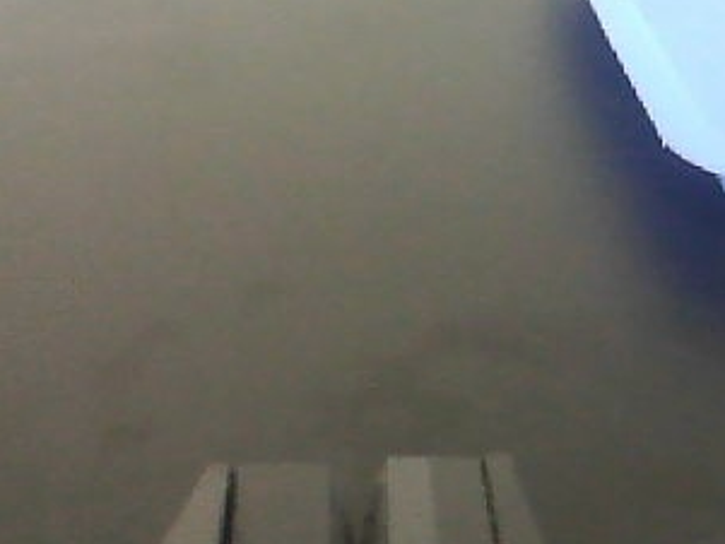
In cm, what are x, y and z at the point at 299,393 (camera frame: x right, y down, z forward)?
(-1.7, 3.2, 31.7)

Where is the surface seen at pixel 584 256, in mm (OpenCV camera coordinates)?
(65, -4, 347)

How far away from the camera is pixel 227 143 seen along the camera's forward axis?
1.399 ft

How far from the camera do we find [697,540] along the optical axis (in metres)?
0.264

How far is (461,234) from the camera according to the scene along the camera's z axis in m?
0.363

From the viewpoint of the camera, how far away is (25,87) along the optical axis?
482 millimetres

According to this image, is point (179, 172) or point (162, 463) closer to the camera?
point (162, 463)

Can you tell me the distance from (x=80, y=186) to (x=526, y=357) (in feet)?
0.592

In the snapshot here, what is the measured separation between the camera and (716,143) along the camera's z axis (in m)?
0.337

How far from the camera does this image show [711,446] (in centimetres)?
28.4

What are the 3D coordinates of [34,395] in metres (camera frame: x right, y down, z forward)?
(-0.090, 0.034, 0.330)

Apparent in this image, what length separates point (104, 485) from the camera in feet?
0.984

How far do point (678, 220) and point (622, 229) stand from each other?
16 mm

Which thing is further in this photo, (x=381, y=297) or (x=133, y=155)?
(x=133, y=155)

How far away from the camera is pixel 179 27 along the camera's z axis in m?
0.510

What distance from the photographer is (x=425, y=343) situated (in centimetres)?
32.6

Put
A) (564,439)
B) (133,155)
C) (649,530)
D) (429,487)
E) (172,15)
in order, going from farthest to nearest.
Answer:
(172,15) → (133,155) → (564,439) → (649,530) → (429,487)

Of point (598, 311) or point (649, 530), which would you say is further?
point (598, 311)

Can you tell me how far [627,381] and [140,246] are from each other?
0.532ft

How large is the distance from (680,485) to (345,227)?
0.141 meters

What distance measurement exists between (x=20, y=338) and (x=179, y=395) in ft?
0.200

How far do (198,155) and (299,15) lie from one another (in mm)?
111

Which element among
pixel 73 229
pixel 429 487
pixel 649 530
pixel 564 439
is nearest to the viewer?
pixel 429 487
